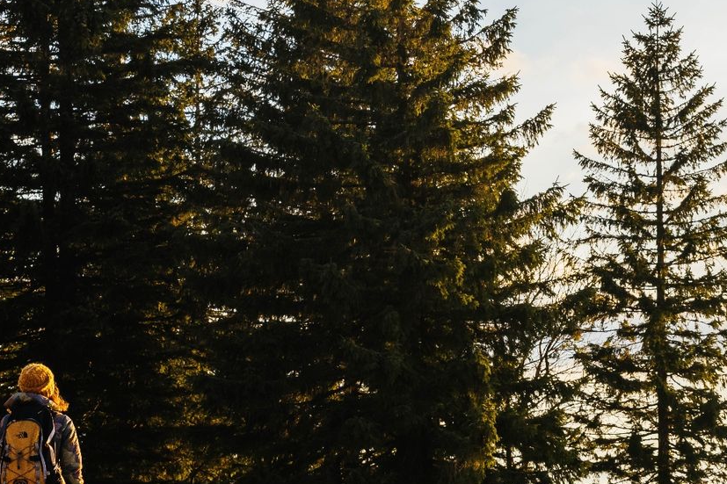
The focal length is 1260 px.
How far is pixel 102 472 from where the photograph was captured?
2498 cm

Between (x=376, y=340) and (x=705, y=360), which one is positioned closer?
(x=376, y=340)

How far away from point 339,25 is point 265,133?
302cm

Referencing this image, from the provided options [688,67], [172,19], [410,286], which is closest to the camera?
[410,286]

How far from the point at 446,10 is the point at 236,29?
4569 mm

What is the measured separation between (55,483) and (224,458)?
15.0 metres

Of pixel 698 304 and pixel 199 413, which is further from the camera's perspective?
pixel 698 304

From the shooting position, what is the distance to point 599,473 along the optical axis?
30.2 meters

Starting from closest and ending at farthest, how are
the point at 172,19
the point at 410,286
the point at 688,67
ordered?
the point at 410,286
the point at 172,19
the point at 688,67

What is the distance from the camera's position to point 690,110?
3350 centimetres

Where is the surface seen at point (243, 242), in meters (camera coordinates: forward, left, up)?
(24.33, 2.31, -0.01)

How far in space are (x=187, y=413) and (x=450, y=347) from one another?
20.0 feet

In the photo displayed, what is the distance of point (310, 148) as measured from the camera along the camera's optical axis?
24.0m

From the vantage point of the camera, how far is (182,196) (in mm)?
26464

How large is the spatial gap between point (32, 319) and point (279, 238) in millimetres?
5904

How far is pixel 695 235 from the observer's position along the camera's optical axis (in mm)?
31877

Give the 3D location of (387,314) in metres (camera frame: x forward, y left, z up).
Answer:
(22.28, -0.41, -1.26)

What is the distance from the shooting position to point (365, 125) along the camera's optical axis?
24.0m

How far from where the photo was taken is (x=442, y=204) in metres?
23.0

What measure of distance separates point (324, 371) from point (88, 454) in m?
5.46

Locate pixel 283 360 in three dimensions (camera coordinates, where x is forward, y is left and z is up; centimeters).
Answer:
(2375, 151, -222)

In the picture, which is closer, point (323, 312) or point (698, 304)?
point (323, 312)

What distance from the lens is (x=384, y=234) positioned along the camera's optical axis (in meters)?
22.9
